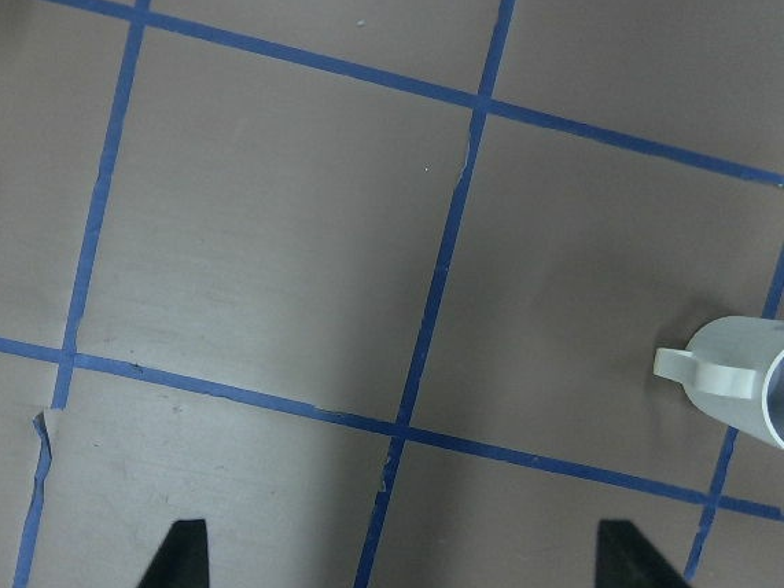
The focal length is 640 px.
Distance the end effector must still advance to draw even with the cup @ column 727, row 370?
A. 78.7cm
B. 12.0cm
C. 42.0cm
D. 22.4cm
D
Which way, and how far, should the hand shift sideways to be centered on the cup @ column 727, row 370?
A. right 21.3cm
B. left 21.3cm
A
